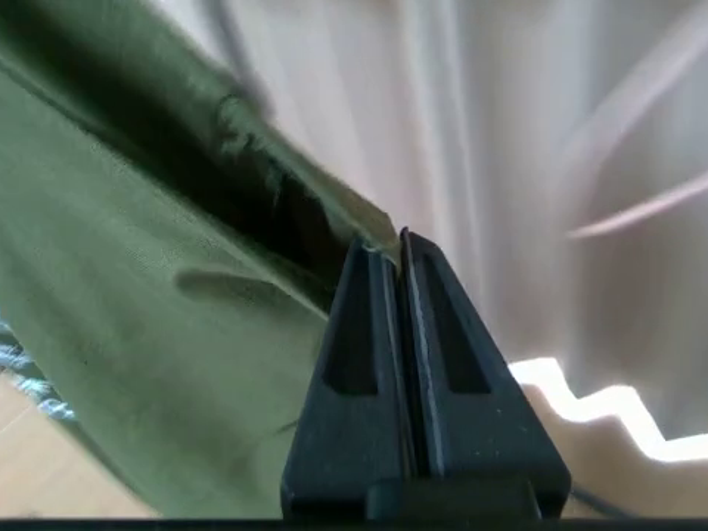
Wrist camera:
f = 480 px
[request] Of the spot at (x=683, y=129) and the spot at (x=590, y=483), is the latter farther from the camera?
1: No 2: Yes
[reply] 2
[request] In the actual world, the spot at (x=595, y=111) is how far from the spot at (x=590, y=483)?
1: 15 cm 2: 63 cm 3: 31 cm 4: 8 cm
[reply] 2
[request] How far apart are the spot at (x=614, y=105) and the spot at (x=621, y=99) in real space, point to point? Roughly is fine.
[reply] 1 cm
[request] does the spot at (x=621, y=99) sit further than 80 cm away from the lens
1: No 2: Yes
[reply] 1
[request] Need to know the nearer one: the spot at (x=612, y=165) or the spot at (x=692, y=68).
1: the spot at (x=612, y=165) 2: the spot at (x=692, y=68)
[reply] 2
